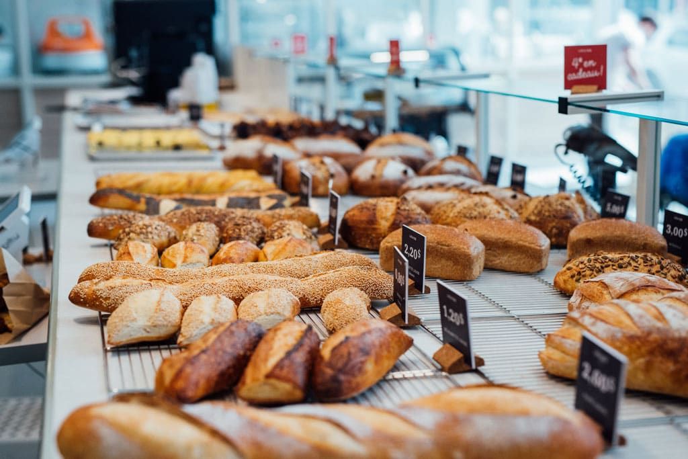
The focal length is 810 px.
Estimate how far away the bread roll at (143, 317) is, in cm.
134.4
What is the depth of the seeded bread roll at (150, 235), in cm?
193.7
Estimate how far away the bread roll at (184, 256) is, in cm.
179.0
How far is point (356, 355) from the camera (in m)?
1.179
